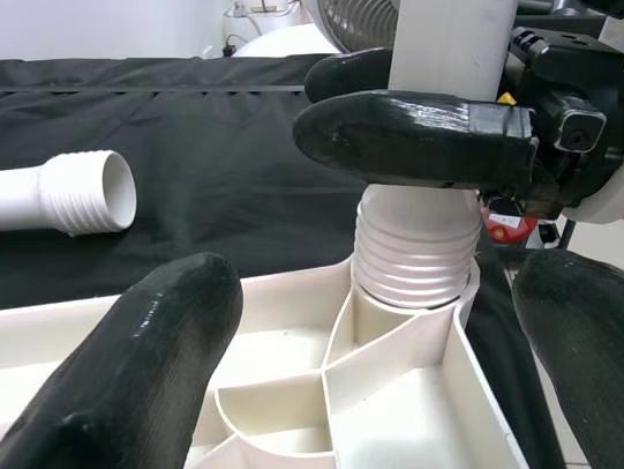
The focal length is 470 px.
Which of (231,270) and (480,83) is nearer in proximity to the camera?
(231,270)

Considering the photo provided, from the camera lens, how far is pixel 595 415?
0.230 ft

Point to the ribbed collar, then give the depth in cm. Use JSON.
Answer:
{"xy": [414, 255], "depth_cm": 17.8}

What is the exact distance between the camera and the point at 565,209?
16.0cm

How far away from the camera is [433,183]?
0.14 metres

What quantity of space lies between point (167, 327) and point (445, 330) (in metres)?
0.14

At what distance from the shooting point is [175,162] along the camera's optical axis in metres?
0.39

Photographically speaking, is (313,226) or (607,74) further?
(313,226)

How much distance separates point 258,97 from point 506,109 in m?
0.41

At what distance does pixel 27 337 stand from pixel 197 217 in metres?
0.13

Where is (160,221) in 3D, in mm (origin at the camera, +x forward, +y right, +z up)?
(323, -102, 9)

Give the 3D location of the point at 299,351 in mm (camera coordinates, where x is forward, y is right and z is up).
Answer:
(208, -5, -52)

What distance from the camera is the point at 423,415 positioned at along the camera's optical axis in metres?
0.18

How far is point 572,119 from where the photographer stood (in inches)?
4.70

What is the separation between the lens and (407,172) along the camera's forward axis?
0.445 feet

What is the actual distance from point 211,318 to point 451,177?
82 mm

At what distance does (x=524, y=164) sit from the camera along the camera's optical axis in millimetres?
128

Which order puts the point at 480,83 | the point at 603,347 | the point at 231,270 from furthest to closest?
the point at 480,83 → the point at 231,270 → the point at 603,347
